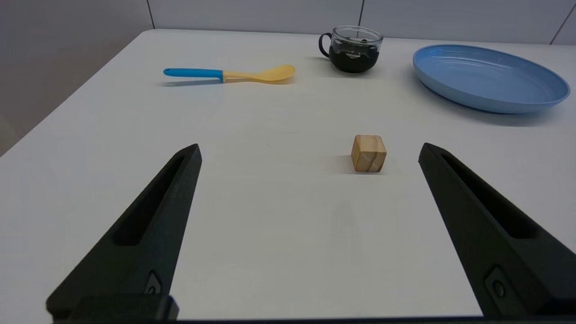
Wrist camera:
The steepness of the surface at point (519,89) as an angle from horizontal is 3 deg.
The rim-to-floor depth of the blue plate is 2.3 cm.
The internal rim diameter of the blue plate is 19.5 cm.
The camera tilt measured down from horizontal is 41 deg.
